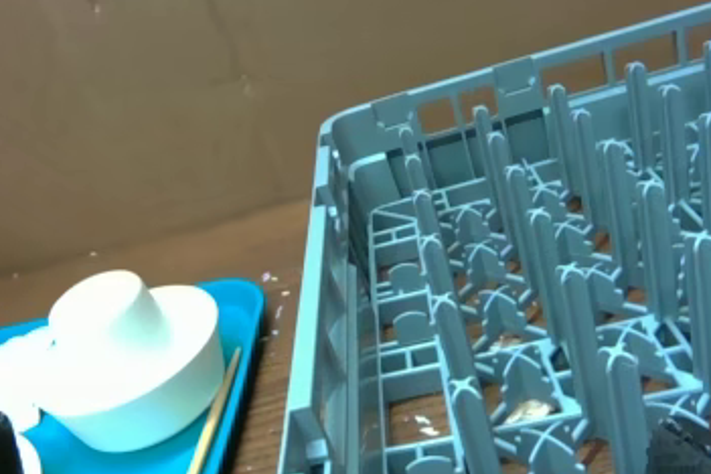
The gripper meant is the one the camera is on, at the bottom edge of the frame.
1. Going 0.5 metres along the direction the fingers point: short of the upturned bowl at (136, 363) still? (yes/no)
no
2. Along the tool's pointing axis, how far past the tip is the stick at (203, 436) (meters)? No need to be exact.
0.21 metres
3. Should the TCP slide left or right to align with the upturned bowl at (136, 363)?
left
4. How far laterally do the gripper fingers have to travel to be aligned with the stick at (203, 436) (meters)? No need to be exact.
0.07 metres to the left
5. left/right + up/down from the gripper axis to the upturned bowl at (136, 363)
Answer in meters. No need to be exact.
0.11 metres to the left; 0.16 metres down
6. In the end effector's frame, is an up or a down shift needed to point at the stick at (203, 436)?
down
